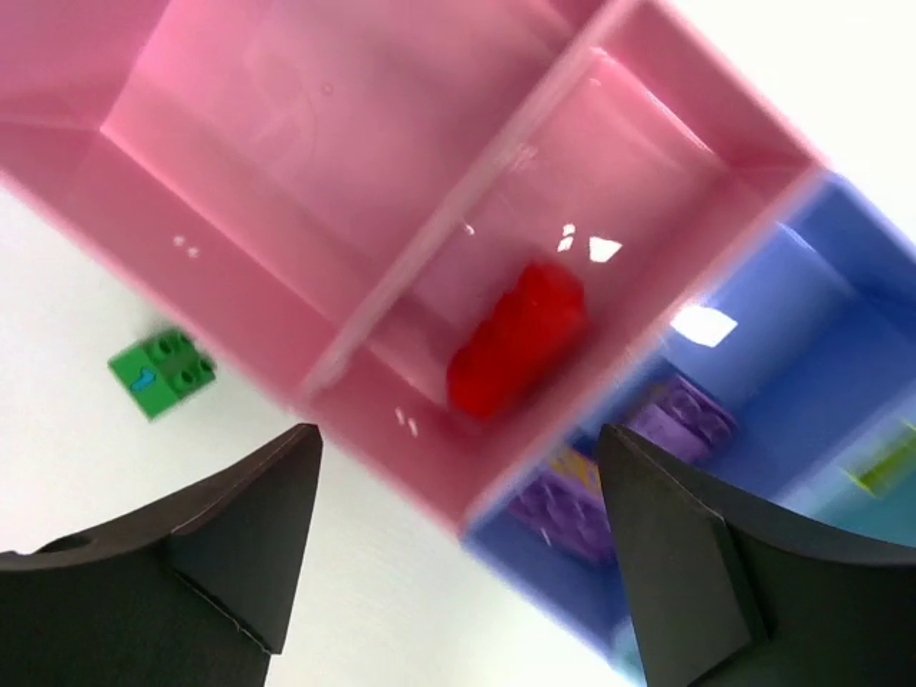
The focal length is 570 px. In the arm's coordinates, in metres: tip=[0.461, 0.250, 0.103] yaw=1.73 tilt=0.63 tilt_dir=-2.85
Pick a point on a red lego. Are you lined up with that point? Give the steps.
Red lego: pixel (515, 337)
Going straight down, the gripper lands at: (478, 360)
Offset right in the picture: about 0.014 m
Offset up in the picture: about 0.011 m
Picture right, in the arm's axes = (cos(yaw), sin(yaw)) = (cos(1.73), sin(1.73)) = (-0.159, 0.987)
Picture up, in the arm's axes = (-sin(yaw), cos(yaw)) = (-0.987, -0.159)
Move = offset right * picture right + offset up * picture up = 0.014 * (-0.159, 0.987) + 0.011 * (-0.987, -0.159) = (-0.013, 0.012) m
New position = tip + move = (0.461, 0.250) + (-0.013, 0.012) = (0.448, 0.262) m
Length of the move = sqrt((-0.013)^2 + 0.012^2) = 0.018 m
Lined up (within 0.02 m)? 0.018 < 0.02, so yes
